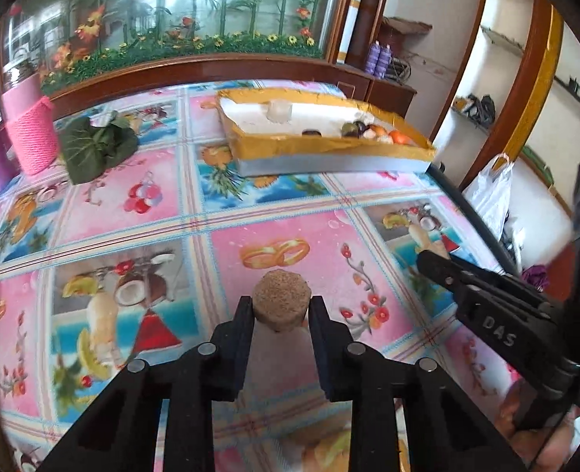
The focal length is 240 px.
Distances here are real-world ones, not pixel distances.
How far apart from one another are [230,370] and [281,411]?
6.9cm

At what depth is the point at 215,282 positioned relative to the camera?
155 millimetres

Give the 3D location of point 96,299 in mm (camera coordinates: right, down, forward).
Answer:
(-137, 45, 124)

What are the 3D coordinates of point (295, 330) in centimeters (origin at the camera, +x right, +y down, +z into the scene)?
(0.4, 6.0, 14.4)

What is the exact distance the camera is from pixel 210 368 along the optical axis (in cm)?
7.0

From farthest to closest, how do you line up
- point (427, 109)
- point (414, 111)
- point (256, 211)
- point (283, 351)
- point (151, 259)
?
point (414, 111)
point (427, 109)
point (256, 211)
point (151, 259)
point (283, 351)

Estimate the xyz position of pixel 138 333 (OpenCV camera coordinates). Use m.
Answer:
(-0.096, 0.061, 0.120)

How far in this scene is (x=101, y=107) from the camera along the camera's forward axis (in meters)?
0.29

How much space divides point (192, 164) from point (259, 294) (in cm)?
18.4

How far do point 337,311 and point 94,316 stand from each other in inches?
6.75

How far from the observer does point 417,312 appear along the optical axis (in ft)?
0.55

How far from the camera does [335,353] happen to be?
77mm

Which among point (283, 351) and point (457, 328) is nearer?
point (283, 351)

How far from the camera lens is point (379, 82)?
1081mm

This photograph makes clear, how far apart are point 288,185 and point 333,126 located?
0.19 meters

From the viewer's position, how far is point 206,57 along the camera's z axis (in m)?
0.81

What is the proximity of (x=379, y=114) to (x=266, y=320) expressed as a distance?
1.399 ft

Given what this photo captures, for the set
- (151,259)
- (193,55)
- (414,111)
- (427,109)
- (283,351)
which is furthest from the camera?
(414,111)

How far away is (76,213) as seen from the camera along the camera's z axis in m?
0.17

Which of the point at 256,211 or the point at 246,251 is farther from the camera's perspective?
the point at 256,211

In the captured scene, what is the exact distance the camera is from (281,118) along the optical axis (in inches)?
12.79

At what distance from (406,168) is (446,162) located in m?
1.15

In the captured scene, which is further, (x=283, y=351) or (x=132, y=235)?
(x=132, y=235)
